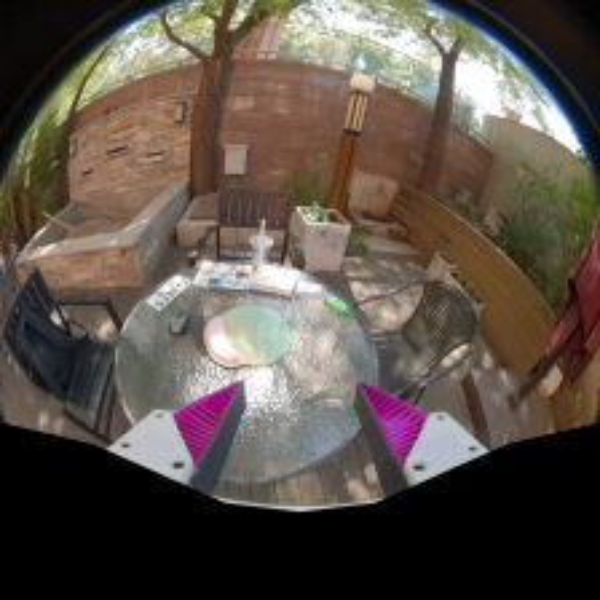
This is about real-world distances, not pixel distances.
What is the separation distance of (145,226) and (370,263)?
2.386m

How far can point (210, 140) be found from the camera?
251.1 centimetres

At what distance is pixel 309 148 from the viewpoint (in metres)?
2.995

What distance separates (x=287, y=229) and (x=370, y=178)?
2.608 meters

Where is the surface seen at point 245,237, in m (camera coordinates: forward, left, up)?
(2.449, 0.603, 0.678)

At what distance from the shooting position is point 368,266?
2.553 meters

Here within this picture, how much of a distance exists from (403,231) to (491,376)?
8.486 ft

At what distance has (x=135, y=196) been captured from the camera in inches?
105.02

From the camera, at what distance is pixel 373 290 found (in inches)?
87.38

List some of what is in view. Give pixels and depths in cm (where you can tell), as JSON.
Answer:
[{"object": "brick wall", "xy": [269, 121], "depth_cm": 262.3}, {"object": "round glass patio table", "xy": [295, 389]}, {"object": "white planter", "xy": [325, 237], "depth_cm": 202.9}, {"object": "pale round mat", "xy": [247, 333], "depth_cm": 65.4}]

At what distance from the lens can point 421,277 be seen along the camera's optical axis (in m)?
2.620

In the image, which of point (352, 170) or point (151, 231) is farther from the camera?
point (352, 170)

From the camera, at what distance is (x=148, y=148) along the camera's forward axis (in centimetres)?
226.1

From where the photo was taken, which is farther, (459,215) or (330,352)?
(459,215)

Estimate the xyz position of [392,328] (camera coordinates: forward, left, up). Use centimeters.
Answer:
(186.2, -77.5, -24.3)

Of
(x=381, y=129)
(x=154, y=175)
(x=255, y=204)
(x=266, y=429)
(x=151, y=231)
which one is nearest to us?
(x=266, y=429)

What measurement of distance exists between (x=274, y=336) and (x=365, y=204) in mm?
3548

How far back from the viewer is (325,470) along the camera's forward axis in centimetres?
95.7
